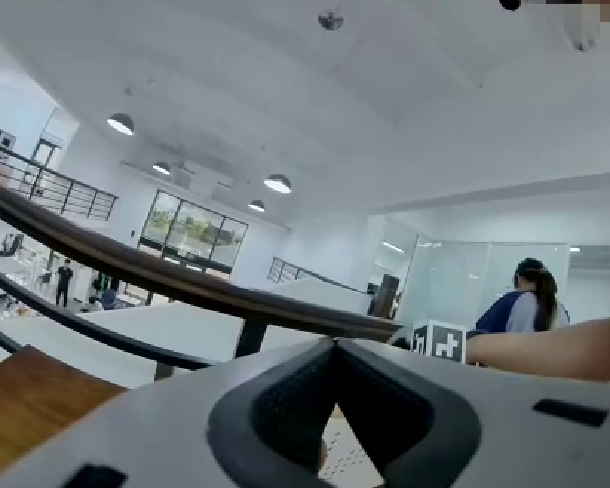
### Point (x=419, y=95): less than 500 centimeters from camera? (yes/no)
Yes

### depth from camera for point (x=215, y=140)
Approximately 536.3 centimeters.

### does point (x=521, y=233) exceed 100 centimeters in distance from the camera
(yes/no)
Yes

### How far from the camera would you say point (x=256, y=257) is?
682.8 centimeters or so.

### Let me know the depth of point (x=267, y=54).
Looks like 260.8 centimeters.

